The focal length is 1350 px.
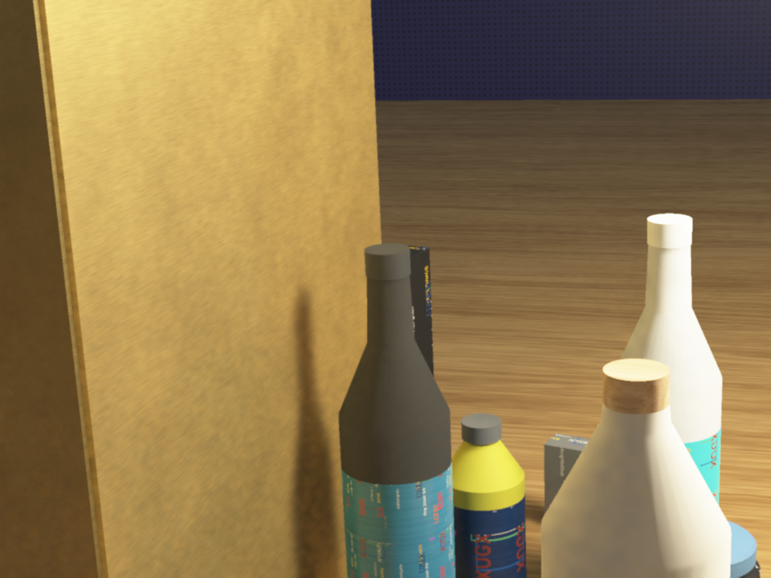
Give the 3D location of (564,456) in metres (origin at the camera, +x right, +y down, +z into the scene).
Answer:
(0.149, 0.140, 1.128)

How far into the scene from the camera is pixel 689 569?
0.60 meters

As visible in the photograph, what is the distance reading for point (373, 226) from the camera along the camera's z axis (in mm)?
1062

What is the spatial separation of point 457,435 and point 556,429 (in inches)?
3.93

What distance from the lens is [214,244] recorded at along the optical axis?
78.0 centimetres

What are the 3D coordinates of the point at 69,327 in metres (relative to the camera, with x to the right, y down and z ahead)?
(-0.149, 0.018, 0.638)

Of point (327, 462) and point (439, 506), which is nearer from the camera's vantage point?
point (439, 506)

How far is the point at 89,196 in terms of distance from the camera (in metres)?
0.64

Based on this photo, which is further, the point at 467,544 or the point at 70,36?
the point at 467,544

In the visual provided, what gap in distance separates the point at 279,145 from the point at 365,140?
0.17m

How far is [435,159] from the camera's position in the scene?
9.148ft

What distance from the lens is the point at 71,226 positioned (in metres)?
0.63

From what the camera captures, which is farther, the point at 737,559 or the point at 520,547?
the point at 520,547

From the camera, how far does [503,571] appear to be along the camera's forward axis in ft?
3.32

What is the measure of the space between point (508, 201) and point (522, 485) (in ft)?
4.60

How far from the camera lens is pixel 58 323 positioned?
0.64 metres

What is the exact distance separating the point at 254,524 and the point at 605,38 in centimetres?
276.3
